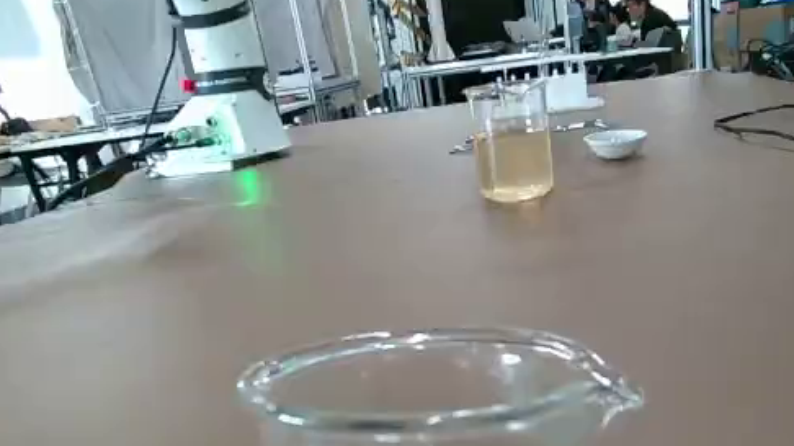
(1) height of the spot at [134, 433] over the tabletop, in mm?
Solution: 0
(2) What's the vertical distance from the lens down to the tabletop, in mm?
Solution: 134
